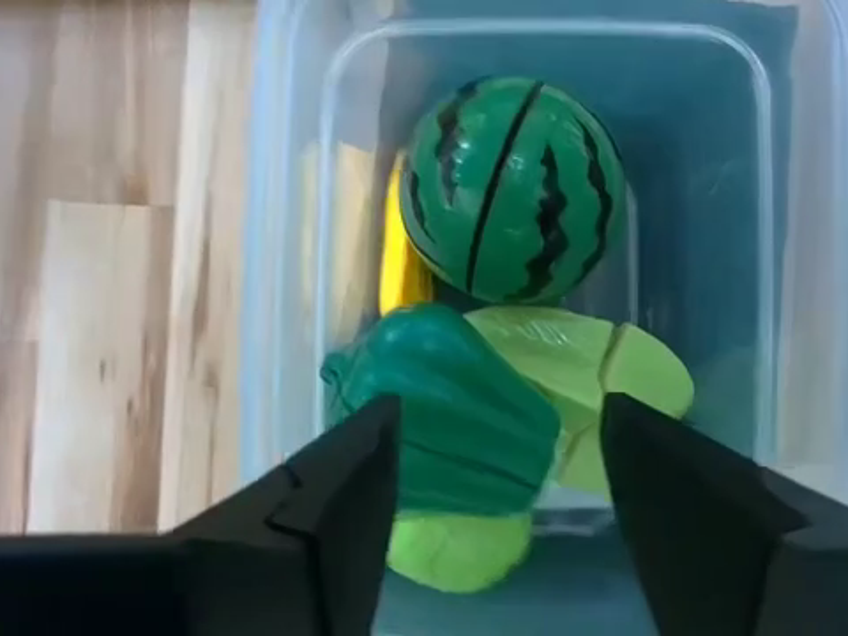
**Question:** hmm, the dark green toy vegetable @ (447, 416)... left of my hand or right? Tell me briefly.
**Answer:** Compared with the jaws, the dark green toy vegetable @ (447, 416) is off to the left.

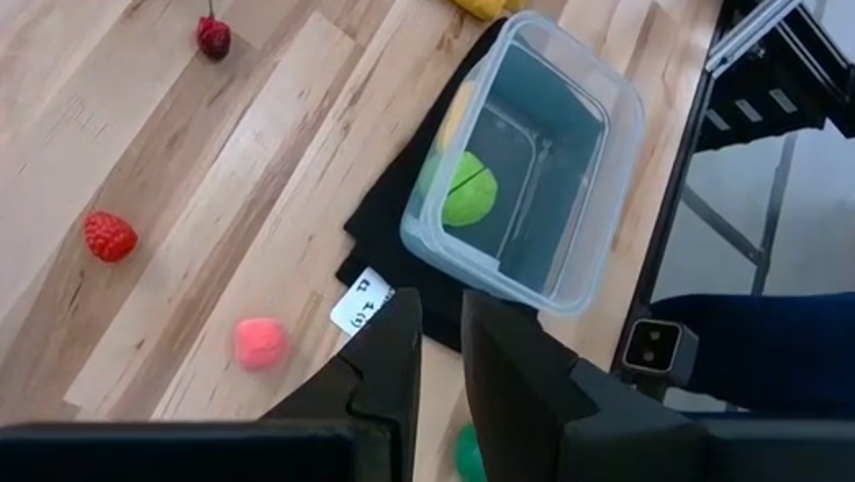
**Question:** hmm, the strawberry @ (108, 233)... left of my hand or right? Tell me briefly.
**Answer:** Compared with the jaws, the strawberry @ (108, 233) is off to the left.

